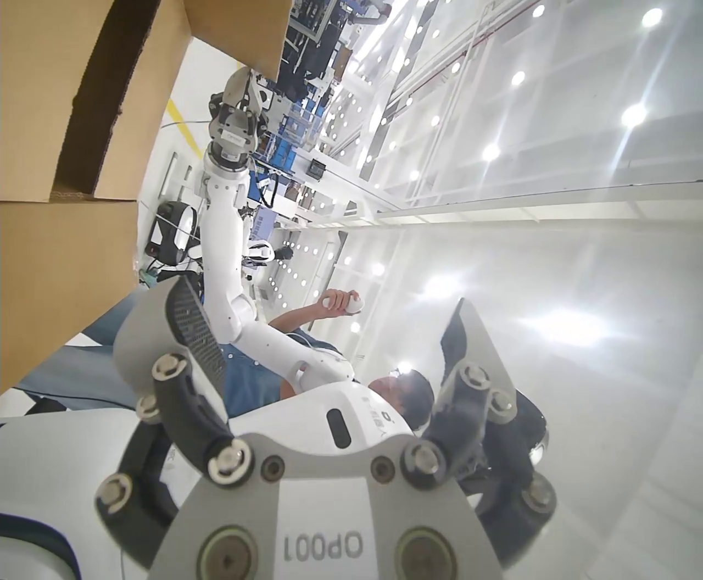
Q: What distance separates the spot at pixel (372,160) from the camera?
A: Estimated at 788 cm.
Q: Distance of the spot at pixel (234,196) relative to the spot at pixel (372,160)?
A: Somewhere around 833 cm.
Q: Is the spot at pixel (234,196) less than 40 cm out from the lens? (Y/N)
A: N
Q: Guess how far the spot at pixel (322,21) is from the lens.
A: It's about 365 cm away.
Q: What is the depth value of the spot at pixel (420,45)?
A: I'd say 676 cm.
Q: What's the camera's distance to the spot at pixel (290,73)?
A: Somewhere near 486 cm.
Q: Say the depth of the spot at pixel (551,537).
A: Roughly 210 cm from the viewpoint.
